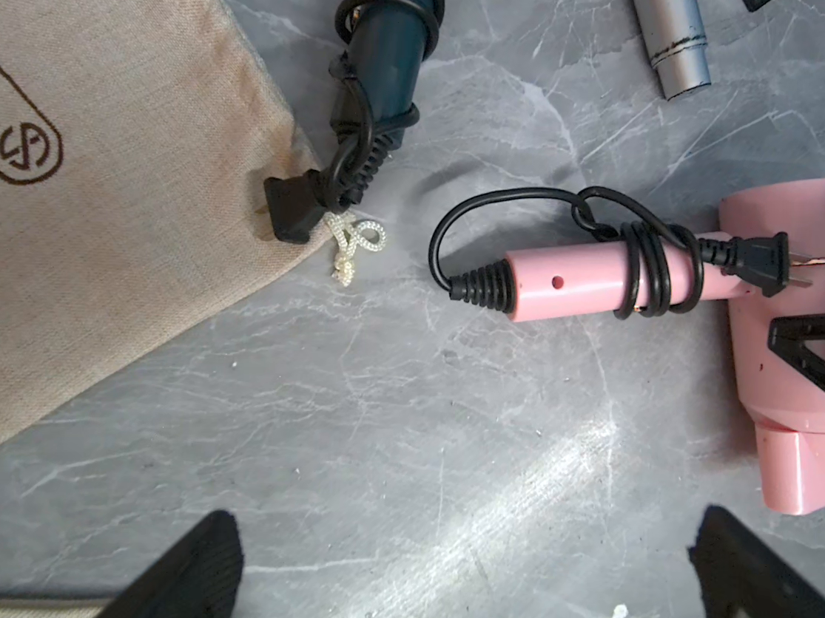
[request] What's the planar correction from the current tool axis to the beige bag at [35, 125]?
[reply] Left 0.176 m and up 0.041 m
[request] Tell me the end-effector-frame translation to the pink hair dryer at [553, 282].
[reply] Right 0.038 m, down 0.028 m and forward 0.140 m
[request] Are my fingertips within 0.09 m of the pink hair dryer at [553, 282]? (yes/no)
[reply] No
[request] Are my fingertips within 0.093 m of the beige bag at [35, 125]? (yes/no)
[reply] No
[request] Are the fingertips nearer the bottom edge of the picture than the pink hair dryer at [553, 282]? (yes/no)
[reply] Yes
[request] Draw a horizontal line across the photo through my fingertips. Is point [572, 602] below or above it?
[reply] Below
